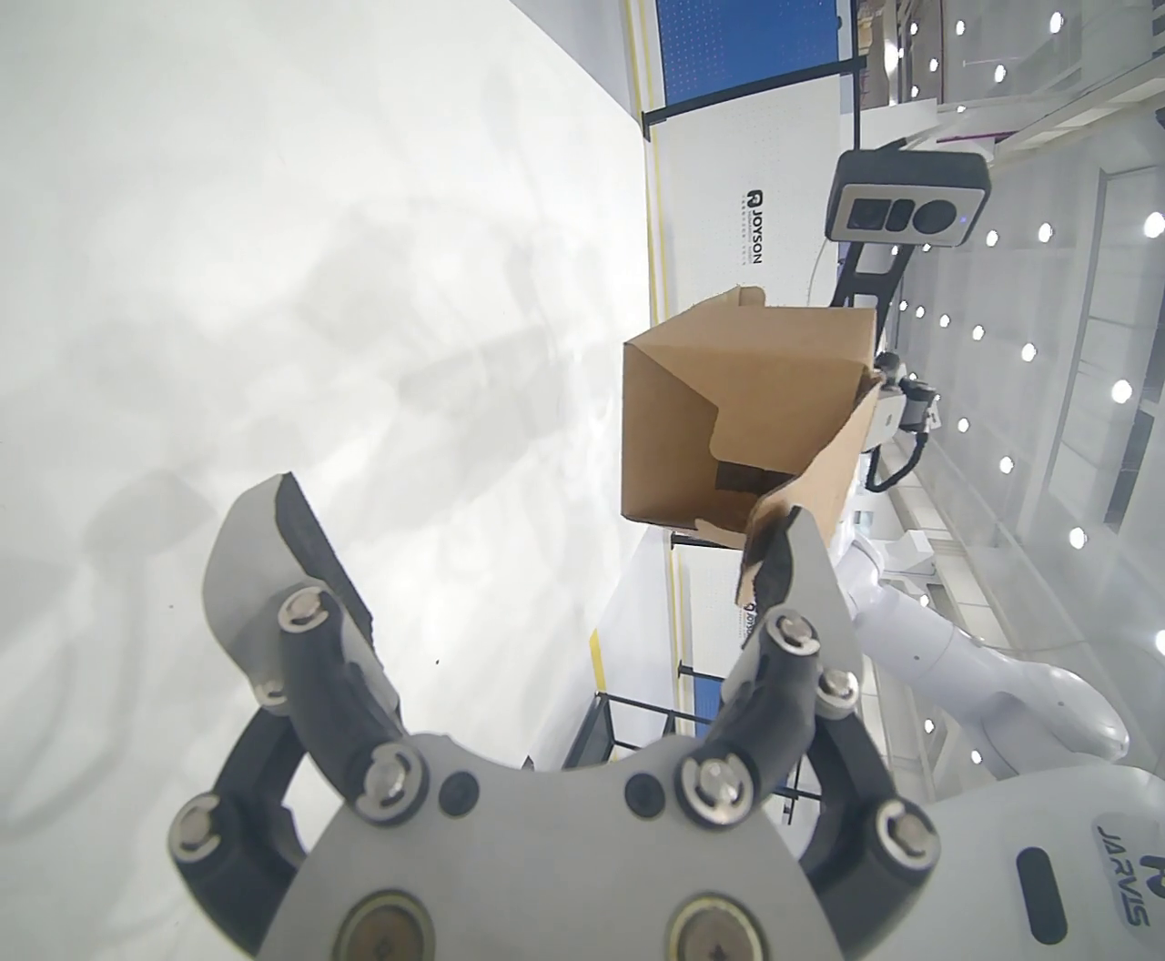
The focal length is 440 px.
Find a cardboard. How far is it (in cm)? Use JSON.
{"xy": [750, 405], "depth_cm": 14.5}
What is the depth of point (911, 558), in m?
4.85
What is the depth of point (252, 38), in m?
0.14
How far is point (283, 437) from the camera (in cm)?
17.6
